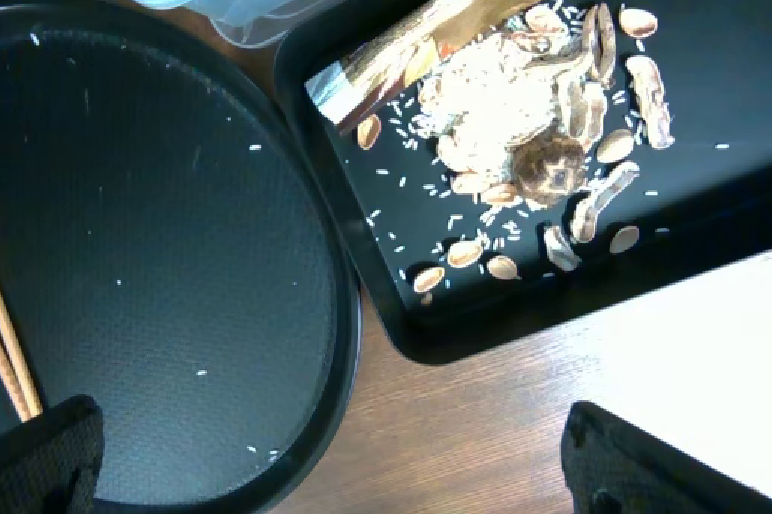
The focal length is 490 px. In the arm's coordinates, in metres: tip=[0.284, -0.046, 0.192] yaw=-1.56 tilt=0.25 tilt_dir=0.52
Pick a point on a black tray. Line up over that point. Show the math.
Black tray: pixel (732, 42)
Where the gripper would land: (372, 237)
Gap right in the image ≈ 0.175 m
Gap up in the image ≈ 0.102 m
Image right, in the arm's axes = (cos(yaw), sin(yaw)) = (cos(-1.56), sin(-1.56)) = (0.011, -1.000)
Image up, in the arm's axes = (-sin(yaw), cos(yaw)) = (1.000, 0.011)
Move = gap right * image right + gap up * image up = 0.175 * (0.011, -1.000) + 0.102 * (1.000, 0.011) = (0.104, -0.174) m
Target = tip + move = (0.284, -0.046) + (0.104, -0.174) = (0.388, -0.220) m
Length of the move = sqrt(0.104^2 + (-0.174)^2) = 0.203 m
Lined up before the move (within 0.02 m)? 0.203 >= 0.02, so no
